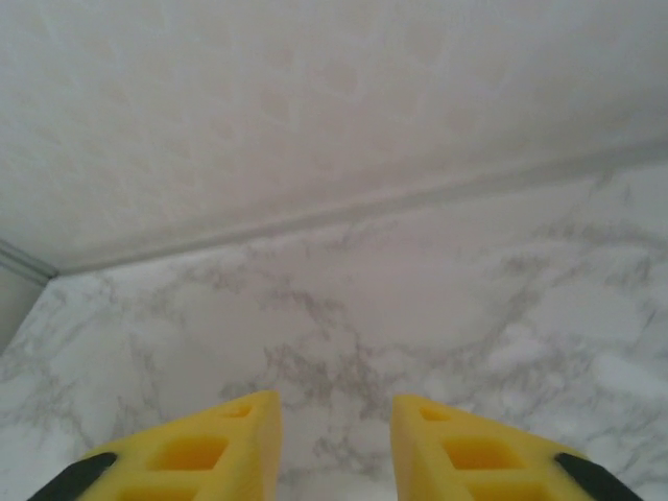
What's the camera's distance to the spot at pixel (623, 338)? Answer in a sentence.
In this image, the depth of the spot at pixel (623, 338) is roughly 8.7 in.
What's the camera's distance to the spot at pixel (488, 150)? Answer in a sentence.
In this image, the depth of the spot at pixel (488, 150) is roughly 13.0 in.
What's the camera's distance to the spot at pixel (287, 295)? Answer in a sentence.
In this image, the depth of the spot at pixel (287, 295) is roughly 15.1 in.
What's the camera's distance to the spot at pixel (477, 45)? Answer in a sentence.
In this image, the depth of the spot at pixel (477, 45) is roughly 10.2 in.
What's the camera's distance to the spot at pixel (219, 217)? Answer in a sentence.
In this image, the depth of the spot at pixel (219, 217) is roughly 19.7 in.
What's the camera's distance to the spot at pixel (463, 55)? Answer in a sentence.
In this image, the depth of the spot at pixel (463, 55) is roughly 10.5 in.
